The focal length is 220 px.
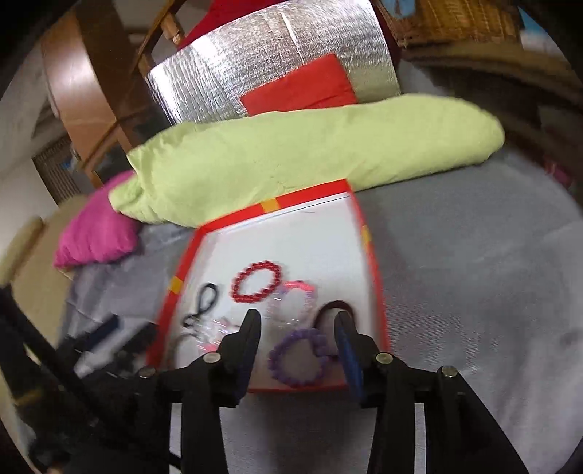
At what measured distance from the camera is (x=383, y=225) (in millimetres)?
261

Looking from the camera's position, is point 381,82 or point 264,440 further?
point 381,82

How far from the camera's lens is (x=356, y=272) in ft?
0.731

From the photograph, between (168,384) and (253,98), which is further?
(253,98)

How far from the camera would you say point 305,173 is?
13.33 inches

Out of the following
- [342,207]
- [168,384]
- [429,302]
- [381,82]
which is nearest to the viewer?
[168,384]

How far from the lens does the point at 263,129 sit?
339 millimetres

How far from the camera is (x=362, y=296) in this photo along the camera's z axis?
0.200m

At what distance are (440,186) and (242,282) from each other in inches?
12.45

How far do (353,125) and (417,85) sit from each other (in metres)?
0.721

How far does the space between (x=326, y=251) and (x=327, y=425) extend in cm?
18.3

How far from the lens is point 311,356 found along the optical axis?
179 millimetres

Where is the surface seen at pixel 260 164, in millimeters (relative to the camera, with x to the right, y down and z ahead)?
(-57, -153, 346)

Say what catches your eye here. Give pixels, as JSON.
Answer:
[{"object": "purple bracelet", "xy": [297, 358]}]

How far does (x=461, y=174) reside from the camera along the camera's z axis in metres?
0.271

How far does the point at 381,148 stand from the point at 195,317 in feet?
1.144

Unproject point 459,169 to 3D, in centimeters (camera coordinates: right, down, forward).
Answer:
(27.6, -14.8, 28.1)

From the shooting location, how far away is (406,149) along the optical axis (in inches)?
10.79
